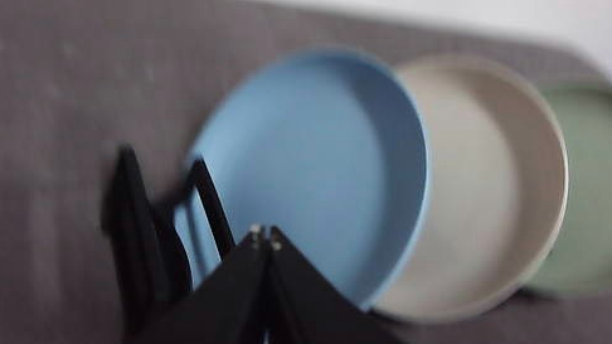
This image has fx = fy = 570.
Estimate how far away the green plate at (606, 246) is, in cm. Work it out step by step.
Physical size ≈ 18.2 cm
Edges: (591, 294), (609, 87)
Apparent size = √((609 − 591)² + (294 − 87)²) = 208 px
Distance = focal length × physical size ÷ apparent size = 570 × 18.2 ÷ 208 = 49.9 cm
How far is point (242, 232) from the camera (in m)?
0.400
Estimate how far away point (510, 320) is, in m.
0.486
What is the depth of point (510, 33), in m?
1.045
